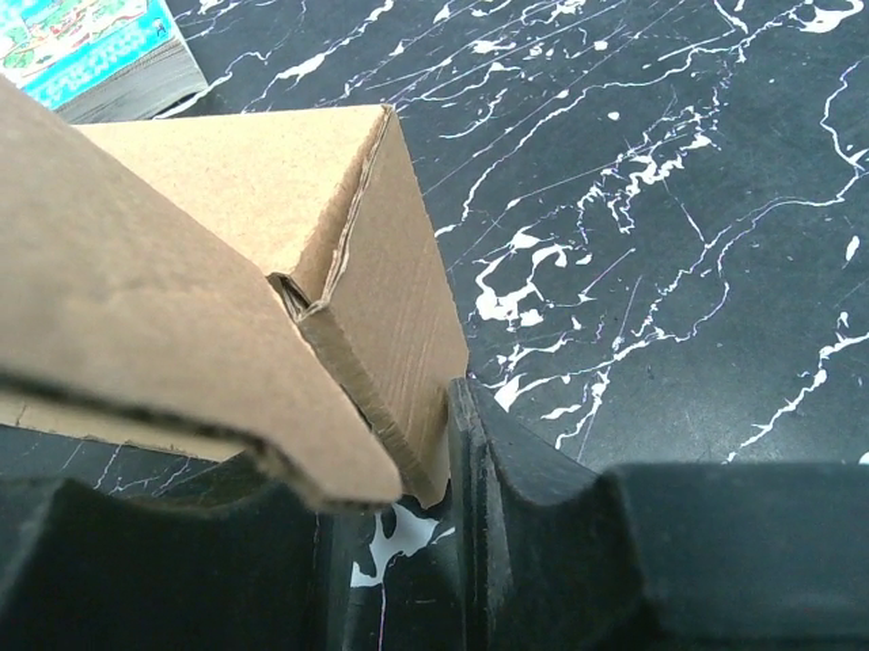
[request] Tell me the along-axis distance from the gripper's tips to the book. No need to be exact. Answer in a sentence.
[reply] The book is 217 mm ahead.
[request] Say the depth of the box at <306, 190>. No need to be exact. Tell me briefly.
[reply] 91 mm or so.
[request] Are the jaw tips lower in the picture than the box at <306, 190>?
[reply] Yes.
